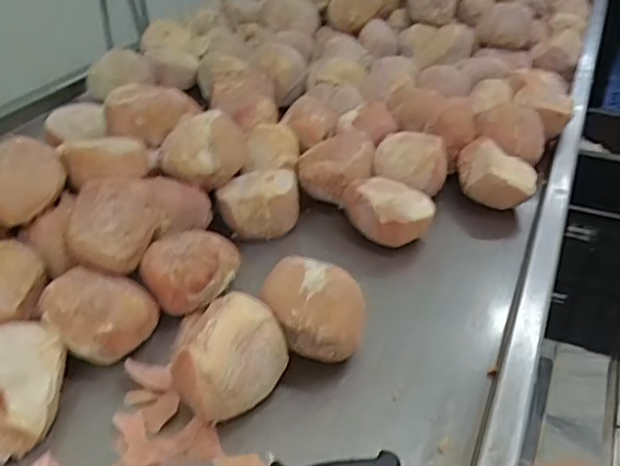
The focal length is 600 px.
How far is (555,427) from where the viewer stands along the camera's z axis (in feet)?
5.333

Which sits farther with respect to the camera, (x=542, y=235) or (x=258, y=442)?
(x=542, y=235)

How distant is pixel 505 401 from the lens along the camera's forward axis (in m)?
0.638

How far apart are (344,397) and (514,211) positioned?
480 mm

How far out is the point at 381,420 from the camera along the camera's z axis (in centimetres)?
67.7

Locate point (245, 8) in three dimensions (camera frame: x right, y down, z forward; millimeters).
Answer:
(-182, -631, 1680)

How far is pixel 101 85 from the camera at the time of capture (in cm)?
131.8

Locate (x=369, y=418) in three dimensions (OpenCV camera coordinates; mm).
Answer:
(68, 210, 678)

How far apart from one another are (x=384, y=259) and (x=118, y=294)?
406mm

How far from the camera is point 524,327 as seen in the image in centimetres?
72.4

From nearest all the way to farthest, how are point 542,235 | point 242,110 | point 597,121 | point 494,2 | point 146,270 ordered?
point 146,270 < point 542,235 < point 242,110 < point 494,2 < point 597,121

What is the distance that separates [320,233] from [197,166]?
23.5 centimetres

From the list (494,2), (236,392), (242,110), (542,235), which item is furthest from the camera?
(494,2)

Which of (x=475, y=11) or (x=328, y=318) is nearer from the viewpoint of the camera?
(x=328, y=318)

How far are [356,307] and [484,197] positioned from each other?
0.385 metres

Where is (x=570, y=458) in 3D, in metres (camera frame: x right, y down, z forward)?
(0.682, 0.591, 1.568)

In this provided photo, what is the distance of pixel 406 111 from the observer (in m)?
1.147

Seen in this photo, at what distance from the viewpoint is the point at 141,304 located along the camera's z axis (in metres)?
0.747

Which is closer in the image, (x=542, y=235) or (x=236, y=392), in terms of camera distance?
(x=236, y=392)

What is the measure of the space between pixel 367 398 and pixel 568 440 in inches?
45.79

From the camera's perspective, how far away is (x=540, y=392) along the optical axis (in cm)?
169.2

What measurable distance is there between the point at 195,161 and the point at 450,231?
1.346 ft

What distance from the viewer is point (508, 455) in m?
0.574
